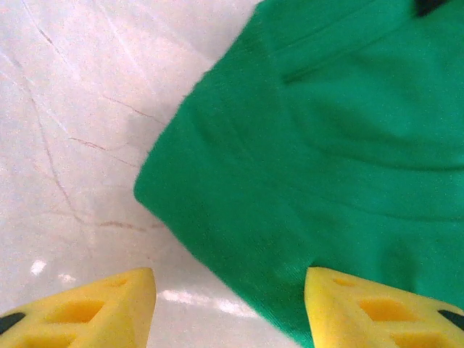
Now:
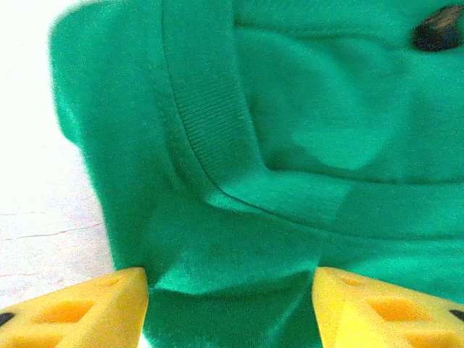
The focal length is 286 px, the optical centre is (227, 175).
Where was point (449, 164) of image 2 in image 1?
out of view
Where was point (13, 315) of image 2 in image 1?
on the gripper
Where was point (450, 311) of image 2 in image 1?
on the gripper
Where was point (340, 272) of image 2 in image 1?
on the gripper
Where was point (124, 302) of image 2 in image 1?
on the gripper
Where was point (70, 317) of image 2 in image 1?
on the gripper
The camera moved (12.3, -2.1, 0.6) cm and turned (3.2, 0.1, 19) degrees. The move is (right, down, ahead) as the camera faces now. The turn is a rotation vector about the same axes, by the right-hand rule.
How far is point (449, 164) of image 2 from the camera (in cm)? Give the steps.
Same point in image 1: out of view, so can't triangulate
Estimated depth: about 10.4 cm
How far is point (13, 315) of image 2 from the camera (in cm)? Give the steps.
Same point in image 1: it moves with the camera, so can't triangulate
Estimated depth: about 6.3 cm
